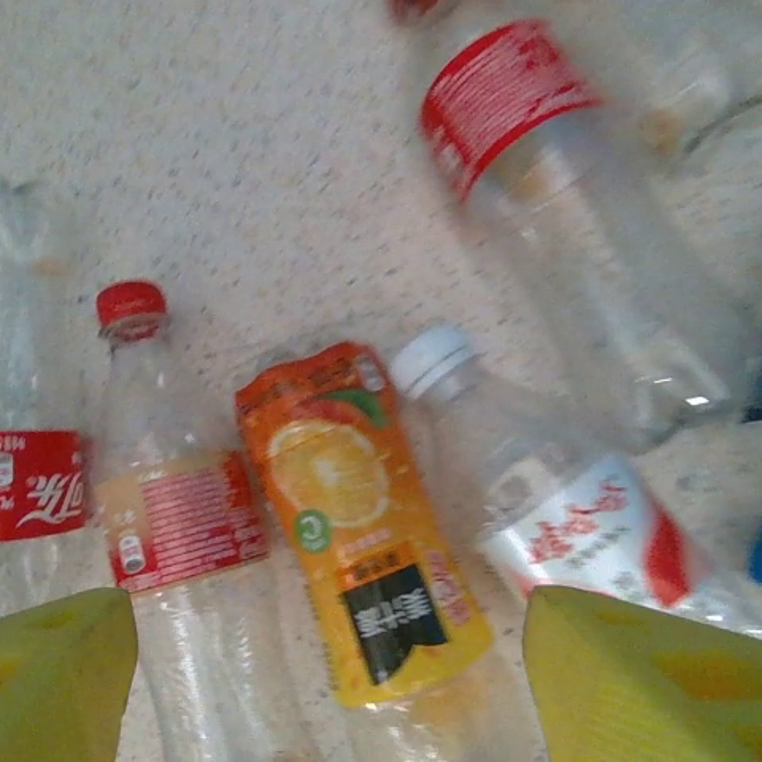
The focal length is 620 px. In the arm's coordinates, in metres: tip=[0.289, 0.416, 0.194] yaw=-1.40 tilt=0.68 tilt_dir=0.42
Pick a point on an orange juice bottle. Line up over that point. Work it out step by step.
Orange juice bottle: at (365, 526)
Spot straight below the gripper: (398, 556)
Error right in the image ≈ -0.011 m
Error up in the image ≈ 0.010 m
Image right, in the arm's axes = (cos(yaw), sin(yaw)) = (cos(-1.40), sin(-1.40)) = (0.170, -0.985)
Image up, in the arm's axes = (-sin(yaw), cos(yaw)) = (0.985, 0.170)
Move = error right × image right + error up × image up = -0.011 × (0.170, -0.985) + 0.010 × (0.985, 0.170) = (0.008, 0.013) m
New position = tip + move = (0.289, 0.416) + (0.008, 0.013) = (0.297, 0.429) m
Distance to move = √(0.008² + 0.013²) = 0.015 m
Lined up before the move (within 0.02 m)? 0.015 < 0.02, so yes
